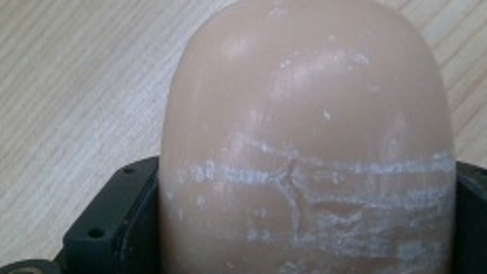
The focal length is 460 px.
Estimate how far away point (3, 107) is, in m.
0.139
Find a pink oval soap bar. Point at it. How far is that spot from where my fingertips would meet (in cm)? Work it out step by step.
Where the fingertips would meet: pixel (295, 192), depth ≈ 11.2 cm
Pink oval soap bar: pixel (308, 157), depth ≈ 6.9 cm
Ahead = object depth - fingertip depth = 6.9 - 11.2 = -4.3 cm
Right of the fingertips ≈ -0.2 cm
Down from the fingertips ≈ -0.6 cm
Total distance = √(ahead² + right² + down²) = √((-4.3)² + (-0.2)² + (-0.6)²) = 4.3 cm
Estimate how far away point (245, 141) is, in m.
0.070
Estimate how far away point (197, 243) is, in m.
0.075
